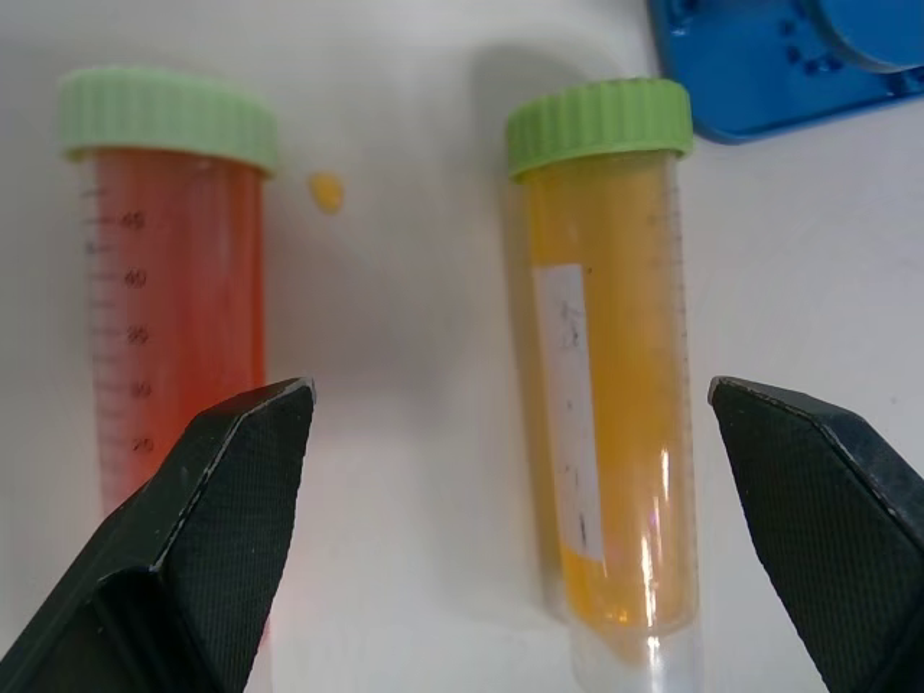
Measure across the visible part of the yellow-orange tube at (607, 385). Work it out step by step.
True span ~ 3.6 cm
Opposite edges: (524, 387), (687, 385)
Span in pixels = sqrt((687 - 524)**2 + (387 - 385)**2) = 163 px
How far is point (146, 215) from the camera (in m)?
0.098
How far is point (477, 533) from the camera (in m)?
0.134
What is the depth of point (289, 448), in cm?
9.0
